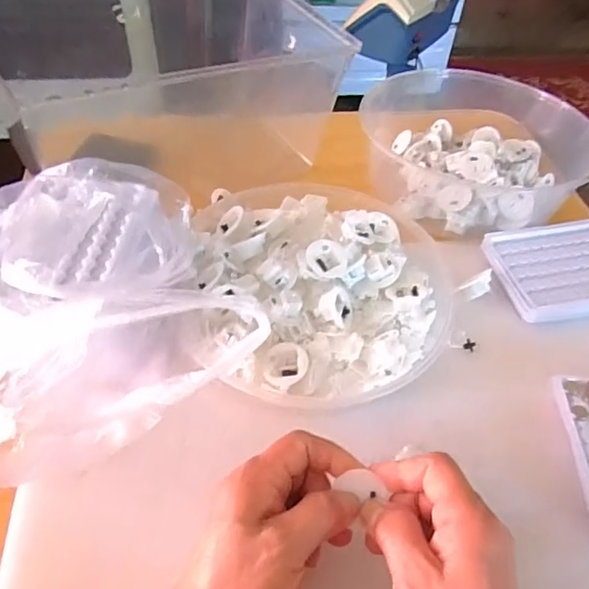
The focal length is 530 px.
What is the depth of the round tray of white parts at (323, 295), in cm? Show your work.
Edges: (200, 285), (451, 285)
Physical size ~ 20.7 cm
Size in pixels = 451 - 200 = 251 px
Depth = focal length * physical size / size in pixels = 530 * 20.7 / 251 = 43.7 cm
